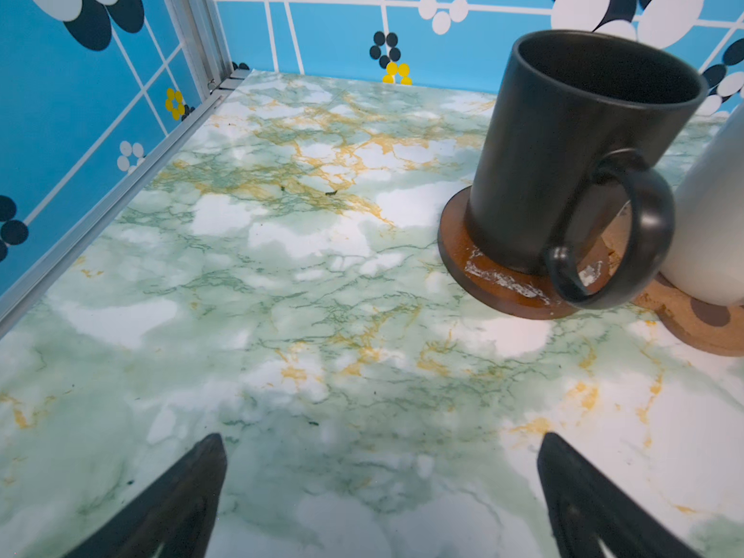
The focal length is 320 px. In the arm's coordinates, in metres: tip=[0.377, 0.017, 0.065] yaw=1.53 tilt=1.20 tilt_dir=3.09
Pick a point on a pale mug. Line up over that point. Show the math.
Pale mug: pixel (743, 253)
Where the gripper would land: (370, 489)
Error right in the image ≈ 0.184 m
Error up in the image ≈ 0.086 m
Image right, in the arm's axes = (cos(yaw), sin(yaw)) = (cos(1.53), sin(1.53)) = (0.041, 0.999)
Image up, in the arm's axes = (-sin(yaw), cos(yaw)) = (-0.999, 0.041)
Move = error right × image right + error up × image up = 0.184 × (0.041, 0.999) + 0.086 × (-0.999, 0.041) = (-0.078, 0.187) m
Target = tip + move = (0.377, 0.017) + (-0.078, 0.187) = (0.299, 0.204) m
Length of the move = √((-0.078)² + 0.187²) = 0.203 m
Lined up to begin with (within 0.02 m)? 0.203 ≥ 0.02, so no
